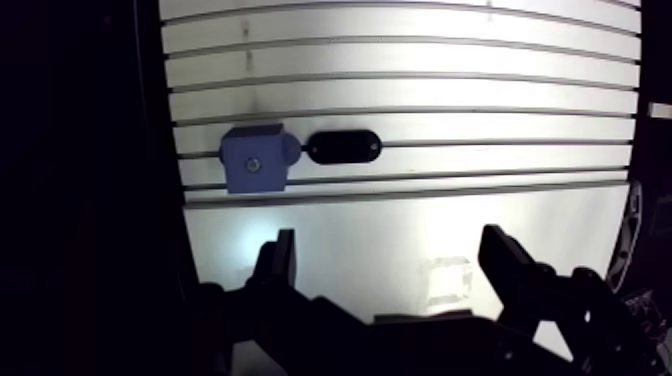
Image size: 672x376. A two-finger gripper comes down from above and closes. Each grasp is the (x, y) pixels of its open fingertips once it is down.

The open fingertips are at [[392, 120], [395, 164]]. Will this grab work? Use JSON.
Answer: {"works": false, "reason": "misses"}

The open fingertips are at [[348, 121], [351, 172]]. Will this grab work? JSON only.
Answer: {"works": true}

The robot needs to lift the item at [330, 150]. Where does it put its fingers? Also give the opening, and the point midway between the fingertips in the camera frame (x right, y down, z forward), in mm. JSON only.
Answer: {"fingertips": [[344, 125], [346, 168]], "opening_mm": 62, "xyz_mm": [34, -62, 534]}

